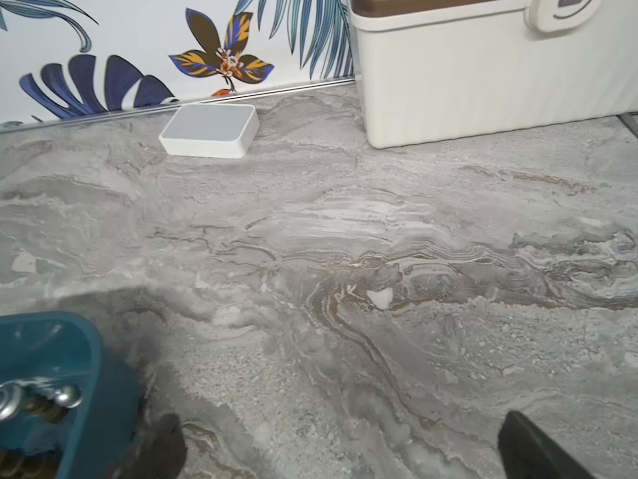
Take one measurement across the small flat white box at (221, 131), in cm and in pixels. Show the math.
Real size ~ 11.6 cm
Opposite edges: (161, 131), (257, 131)
Size in the image = 257 - 161 = 96 px
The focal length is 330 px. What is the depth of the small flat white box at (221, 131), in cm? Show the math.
Distance = focal length * real size / size in the image = 330 * 11.6 / 96 = 39.9 cm
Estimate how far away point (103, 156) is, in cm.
42.7
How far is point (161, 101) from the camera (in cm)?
51.3
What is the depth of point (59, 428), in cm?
24.0
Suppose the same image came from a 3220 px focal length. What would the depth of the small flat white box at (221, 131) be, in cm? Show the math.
Distance = focal length * real size / size in the image = 3220 * 11.6 / 96 = 389.1 cm
